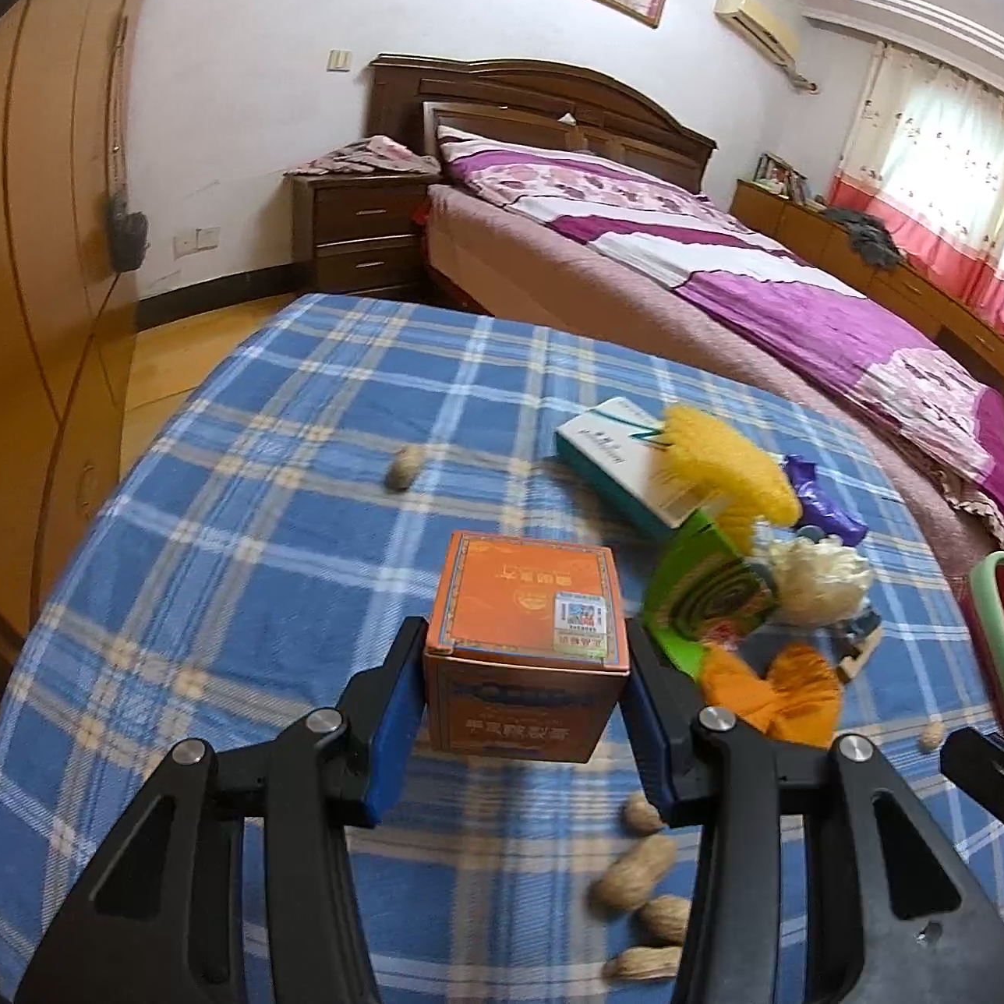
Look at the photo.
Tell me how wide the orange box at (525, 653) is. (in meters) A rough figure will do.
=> 0.04 meters
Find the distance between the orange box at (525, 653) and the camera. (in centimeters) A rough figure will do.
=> 10 centimeters
